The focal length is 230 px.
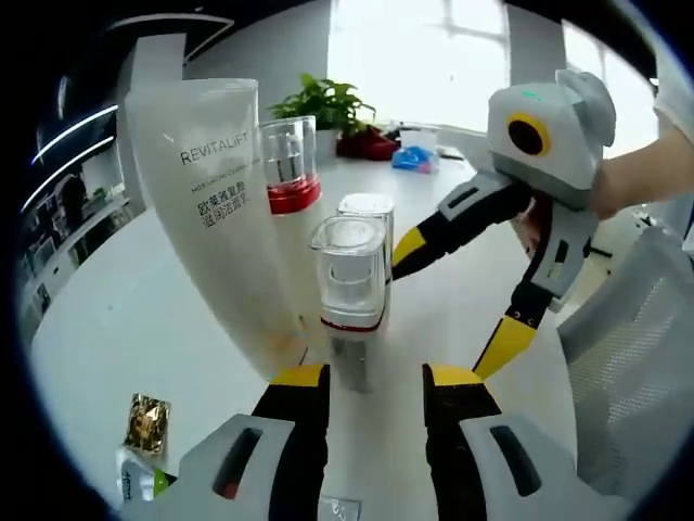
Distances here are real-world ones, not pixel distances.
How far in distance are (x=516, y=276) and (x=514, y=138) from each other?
0.210 m

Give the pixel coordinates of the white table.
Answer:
(98, 315)

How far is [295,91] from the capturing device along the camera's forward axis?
5.662 ft

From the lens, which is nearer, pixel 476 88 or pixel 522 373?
pixel 522 373

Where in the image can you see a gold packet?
(149, 423)

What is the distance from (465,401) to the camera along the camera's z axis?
0.067 metres

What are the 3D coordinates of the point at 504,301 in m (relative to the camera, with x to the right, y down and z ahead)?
(0.151, 0.037, 0.221)

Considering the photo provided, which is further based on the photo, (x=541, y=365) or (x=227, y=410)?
(x=541, y=365)

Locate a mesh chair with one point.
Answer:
[640,358]

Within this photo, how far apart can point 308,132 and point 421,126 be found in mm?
2138

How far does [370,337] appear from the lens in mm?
101

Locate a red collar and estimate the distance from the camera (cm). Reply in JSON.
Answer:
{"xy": [293, 197], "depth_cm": 10.7}

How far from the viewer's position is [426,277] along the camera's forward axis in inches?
10.04

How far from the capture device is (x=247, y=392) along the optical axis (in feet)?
0.460

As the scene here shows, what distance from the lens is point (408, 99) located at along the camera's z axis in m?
1.656

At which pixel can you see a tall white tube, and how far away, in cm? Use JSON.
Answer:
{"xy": [217, 206], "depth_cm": 6.1}

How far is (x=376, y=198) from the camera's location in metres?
0.115

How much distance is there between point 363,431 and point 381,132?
3.303ft

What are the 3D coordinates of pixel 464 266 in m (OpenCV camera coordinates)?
(0.121, -0.001, 0.272)

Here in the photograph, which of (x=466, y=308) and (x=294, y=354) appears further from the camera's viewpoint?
(x=466, y=308)

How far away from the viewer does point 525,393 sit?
0.134m

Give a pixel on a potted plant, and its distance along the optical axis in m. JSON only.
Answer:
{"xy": [326, 103], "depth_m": 0.674}

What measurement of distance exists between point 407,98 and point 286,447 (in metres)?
2.285
